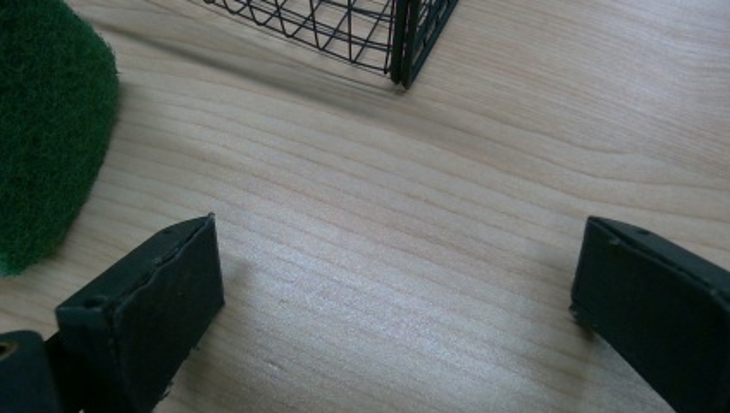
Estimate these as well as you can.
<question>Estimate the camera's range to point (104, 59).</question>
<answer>roughly 11.4 cm</answer>
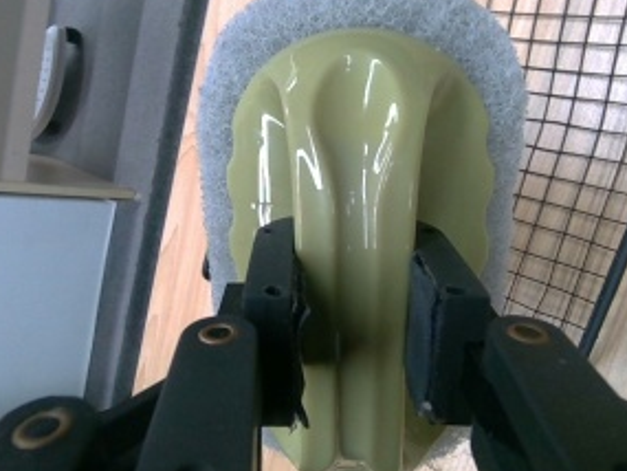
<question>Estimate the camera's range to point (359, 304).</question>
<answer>roughly 9.1 cm</answer>
